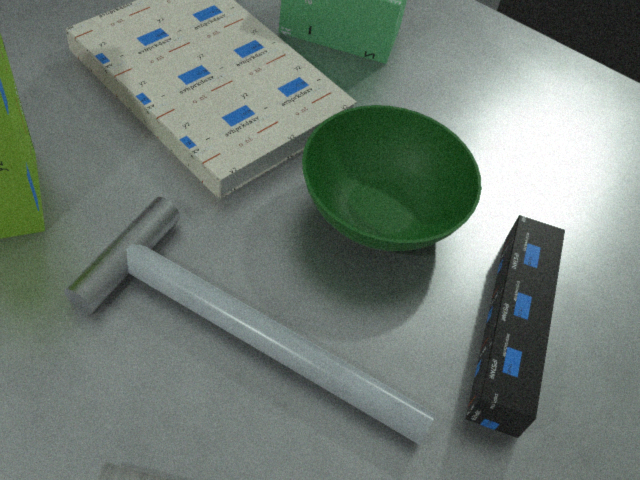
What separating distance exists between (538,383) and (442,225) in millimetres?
163

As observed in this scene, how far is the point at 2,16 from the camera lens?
0.74 m

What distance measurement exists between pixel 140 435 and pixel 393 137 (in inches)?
13.56

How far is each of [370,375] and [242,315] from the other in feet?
0.36

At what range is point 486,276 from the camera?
621 mm

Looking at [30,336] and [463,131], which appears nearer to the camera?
[30,336]

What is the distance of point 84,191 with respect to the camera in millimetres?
622

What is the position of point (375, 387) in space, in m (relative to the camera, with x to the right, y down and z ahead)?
(0.040, 0.107, 0.518)

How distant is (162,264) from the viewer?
558 mm

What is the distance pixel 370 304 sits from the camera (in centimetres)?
58.9

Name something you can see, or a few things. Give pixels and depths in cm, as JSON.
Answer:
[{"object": "book", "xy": [209, 84], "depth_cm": 68.1}, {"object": "box", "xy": [517, 329], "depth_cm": 54.6}]

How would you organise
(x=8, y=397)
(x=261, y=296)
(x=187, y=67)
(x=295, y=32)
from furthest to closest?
(x=295, y=32), (x=187, y=67), (x=261, y=296), (x=8, y=397)

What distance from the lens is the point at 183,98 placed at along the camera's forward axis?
0.67 m

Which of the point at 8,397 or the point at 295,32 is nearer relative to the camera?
the point at 8,397

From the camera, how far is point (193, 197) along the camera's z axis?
2.075ft

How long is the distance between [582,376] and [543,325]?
0.06 metres

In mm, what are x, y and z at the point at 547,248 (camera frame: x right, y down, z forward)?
(190, 7, 597)

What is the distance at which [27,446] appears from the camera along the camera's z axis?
1.603 ft
